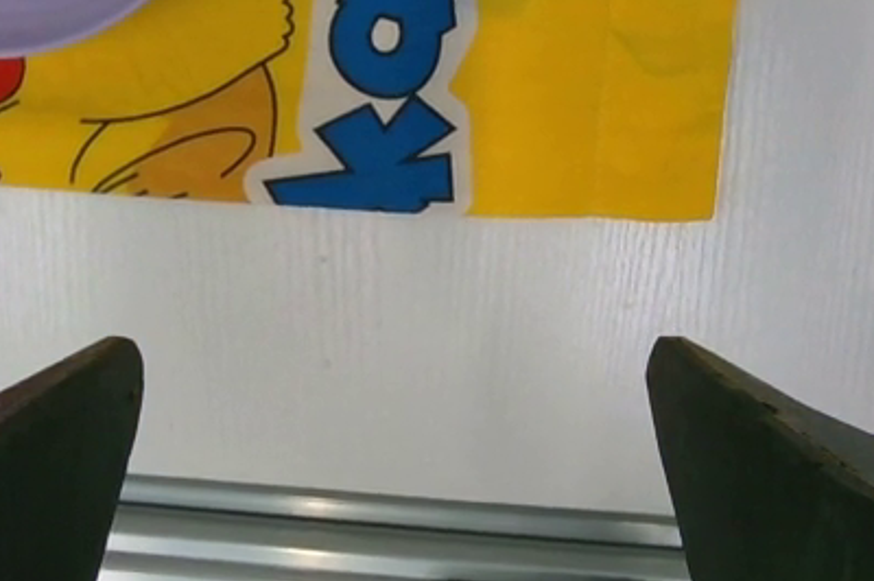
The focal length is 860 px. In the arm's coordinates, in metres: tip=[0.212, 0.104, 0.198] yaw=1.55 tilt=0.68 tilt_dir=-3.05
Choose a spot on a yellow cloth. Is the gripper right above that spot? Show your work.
Yellow cloth: at (453, 3)
Going straight down, the gripper lands at: (439, 188)
Error right in the picture ≈ 0.004 m
Error up in the picture ≈ 0.069 m
Picture right, in the arm's axes = (cos(yaw), sin(yaw)) = (cos(1.55), sin(1.55)) = (0.021, 1.000)
Picture up, in the arm's axes = (-sin(yaw), cos(yaw)) = (-1.000, 0.021)
Move = error right × picture right + error up × picture up = 0.004 × (0.021, 1.000) + 0.069 × (-1.000, 0.021) = (-0.069, 0.005) m
Goal = tip + move = (0.212, 0.104) + (-0.069, 0.005) = (0.143, 0.109) m
Distance to move = √((-0.069)² + 0.005²) = 0.069 m
Lined up (within 0.02 m)? 0.069 ≥ 0.02, so no
